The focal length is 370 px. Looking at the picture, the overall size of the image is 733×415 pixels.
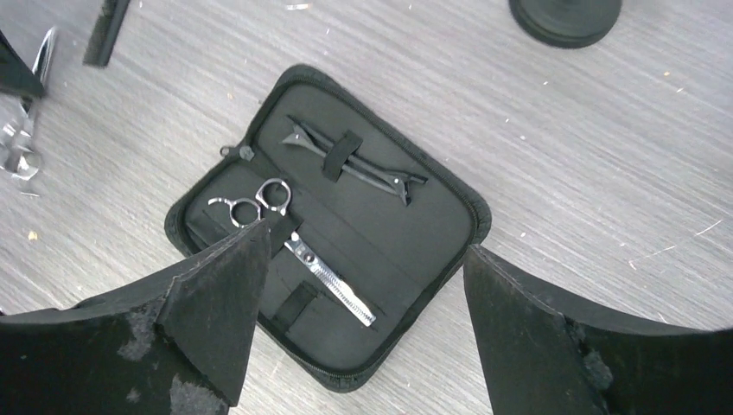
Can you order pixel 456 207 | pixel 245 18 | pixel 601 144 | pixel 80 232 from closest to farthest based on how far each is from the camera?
pixel 456 207, pixel 80 232, pixel 601 144, pixel 245 18

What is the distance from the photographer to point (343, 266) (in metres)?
0.31

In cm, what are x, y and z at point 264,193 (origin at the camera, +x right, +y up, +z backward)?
(-8.9, 1.3, -31.8)

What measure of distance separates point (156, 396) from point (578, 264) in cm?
32.8

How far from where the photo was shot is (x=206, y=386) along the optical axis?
9.7 cm

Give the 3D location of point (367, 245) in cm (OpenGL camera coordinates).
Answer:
(-0.1, -3.1, -30.9)

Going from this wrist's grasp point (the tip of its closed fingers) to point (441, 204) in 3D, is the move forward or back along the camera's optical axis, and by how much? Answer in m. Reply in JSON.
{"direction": "forward", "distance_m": 0.139}

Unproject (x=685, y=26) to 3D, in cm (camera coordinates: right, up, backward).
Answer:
(32.1, 18.5, -37.6)

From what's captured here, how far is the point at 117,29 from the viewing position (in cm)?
36.6

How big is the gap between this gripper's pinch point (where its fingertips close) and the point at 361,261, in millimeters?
160

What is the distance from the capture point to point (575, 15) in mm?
360

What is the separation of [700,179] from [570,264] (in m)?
0.15

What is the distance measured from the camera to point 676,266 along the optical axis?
31.7cm

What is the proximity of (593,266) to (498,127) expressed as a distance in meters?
0.15

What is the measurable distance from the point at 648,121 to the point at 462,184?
0.22 meters

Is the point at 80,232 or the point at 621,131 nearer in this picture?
the point at 80,232

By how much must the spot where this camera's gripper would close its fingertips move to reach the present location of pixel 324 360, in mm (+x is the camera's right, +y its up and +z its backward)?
(-31, -100, -137)

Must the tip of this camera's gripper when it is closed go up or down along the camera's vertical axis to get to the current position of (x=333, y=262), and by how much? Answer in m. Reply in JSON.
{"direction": "down", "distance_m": 0.027}

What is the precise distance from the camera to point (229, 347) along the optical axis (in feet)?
0.37

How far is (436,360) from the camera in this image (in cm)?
29.6

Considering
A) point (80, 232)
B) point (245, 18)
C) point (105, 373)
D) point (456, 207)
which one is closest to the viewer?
point (105, 373)

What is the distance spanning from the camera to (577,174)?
33.6 centimetres

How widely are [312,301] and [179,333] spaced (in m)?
0.22

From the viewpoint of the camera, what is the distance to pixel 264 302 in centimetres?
29.6

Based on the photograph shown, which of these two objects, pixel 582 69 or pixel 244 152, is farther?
pixel 582 69

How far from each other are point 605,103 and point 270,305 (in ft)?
1.17

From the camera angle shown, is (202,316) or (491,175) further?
(491,175)
